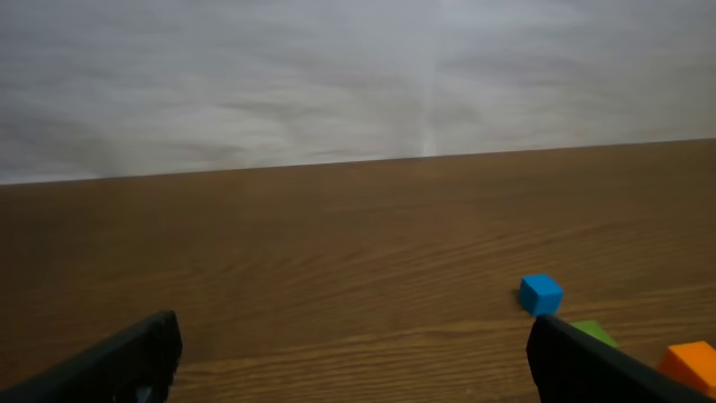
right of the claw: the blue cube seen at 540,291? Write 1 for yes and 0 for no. 1
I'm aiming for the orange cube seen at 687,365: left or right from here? right
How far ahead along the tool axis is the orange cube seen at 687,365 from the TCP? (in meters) 0.093
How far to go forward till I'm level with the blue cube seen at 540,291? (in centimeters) 19.9
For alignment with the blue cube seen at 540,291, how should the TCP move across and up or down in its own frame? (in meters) right by 0.162, down by 0.146
